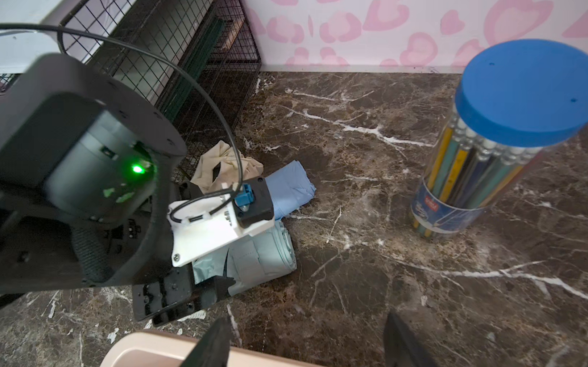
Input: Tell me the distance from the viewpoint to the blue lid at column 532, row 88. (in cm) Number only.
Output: 14.1
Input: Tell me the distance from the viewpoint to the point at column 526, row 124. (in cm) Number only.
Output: 13.3
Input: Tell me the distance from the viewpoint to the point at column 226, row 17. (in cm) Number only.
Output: 45.6
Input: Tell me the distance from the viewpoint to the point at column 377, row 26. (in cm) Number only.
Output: 42.3
